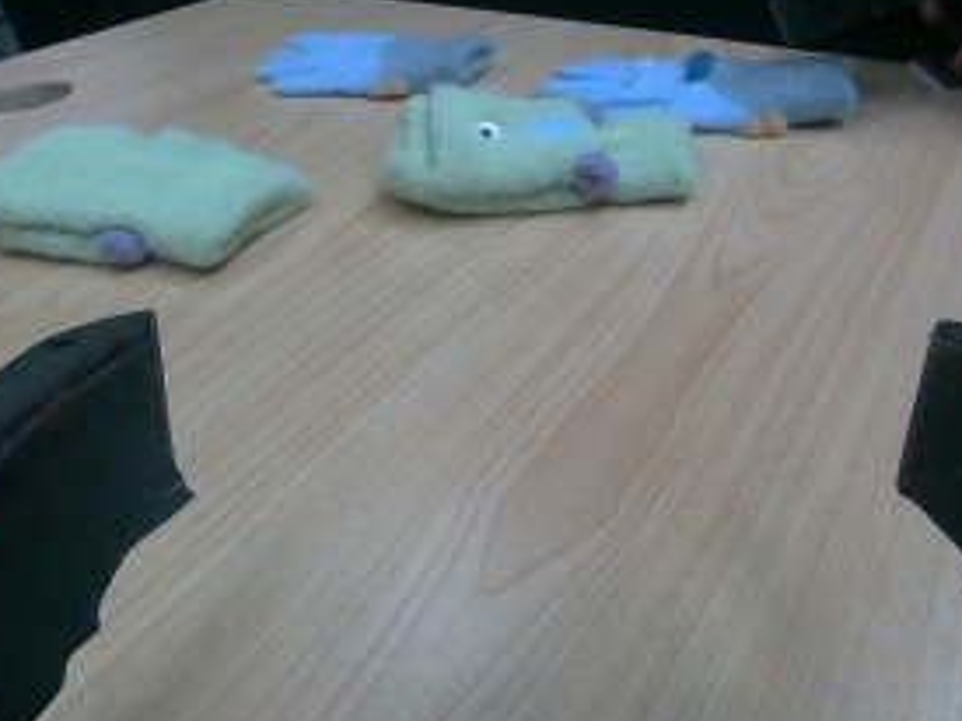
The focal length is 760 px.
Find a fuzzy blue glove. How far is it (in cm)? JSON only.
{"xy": [750, 99], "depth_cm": 32.4}
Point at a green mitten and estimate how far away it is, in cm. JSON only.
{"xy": [103, 194], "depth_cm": 26.2}
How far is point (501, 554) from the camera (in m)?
0.156
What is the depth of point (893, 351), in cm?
20.3
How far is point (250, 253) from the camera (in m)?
0.263
